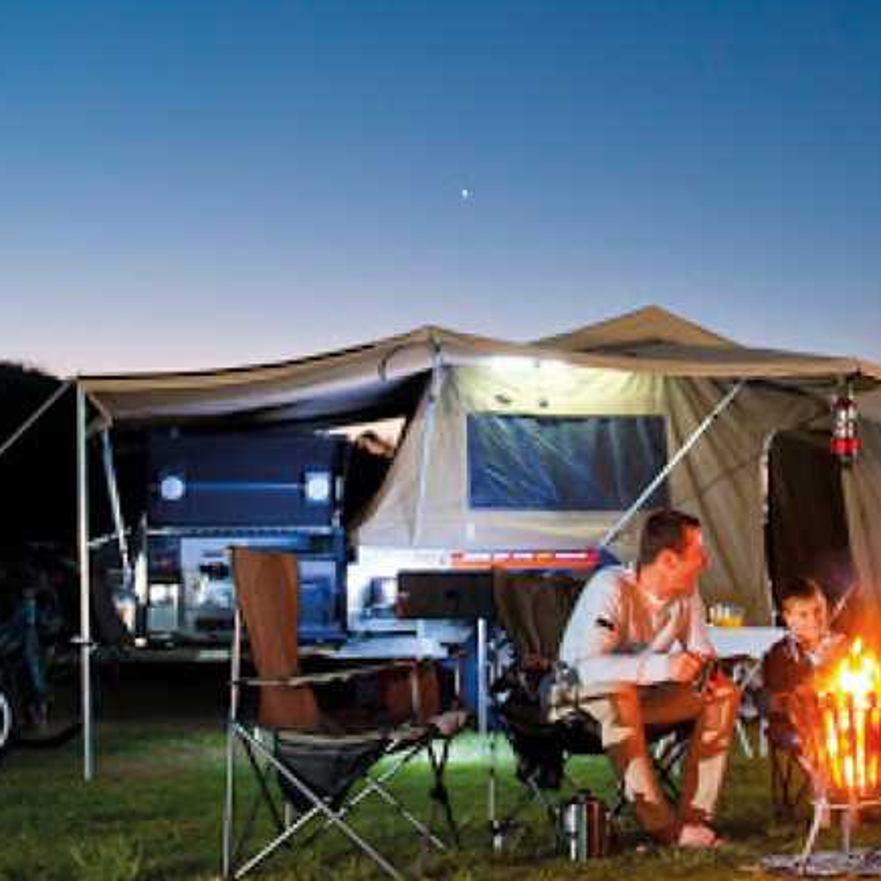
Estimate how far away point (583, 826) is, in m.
5.043
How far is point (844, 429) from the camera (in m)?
8.820
